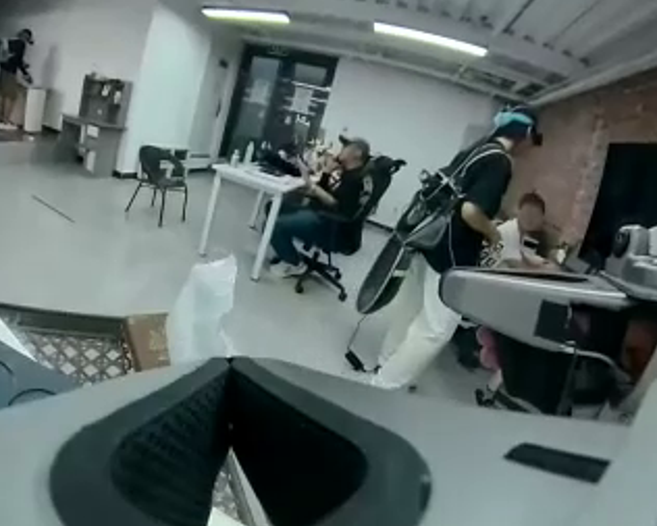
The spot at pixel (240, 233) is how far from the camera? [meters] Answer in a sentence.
The range from the camera to the spot at pixel (240, 233) is 3.16 m.
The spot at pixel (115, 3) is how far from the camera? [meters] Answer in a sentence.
The range from the camera to the spot at pixel (115, 3) is 2.61 m.
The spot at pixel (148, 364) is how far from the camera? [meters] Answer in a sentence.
The range from the camera to the spot at pixel (148, 364) is 0.48 m.
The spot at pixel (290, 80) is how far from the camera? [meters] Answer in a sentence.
The range from the camera to the spot at pixel (290, 80) is 4.63 m.
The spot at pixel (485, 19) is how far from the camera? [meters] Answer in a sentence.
The range from the camera to the spot at pixel (485, 19) is 2.81 m.
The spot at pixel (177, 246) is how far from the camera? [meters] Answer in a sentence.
The range from the camera to the spot at pixel (177, 246) is 2.40 m.
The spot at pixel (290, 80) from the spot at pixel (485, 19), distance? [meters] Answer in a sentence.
Measured point to point, the spot at pixel (290, 80) and the spot at pixel (485, 19) are 3.04 m apart.
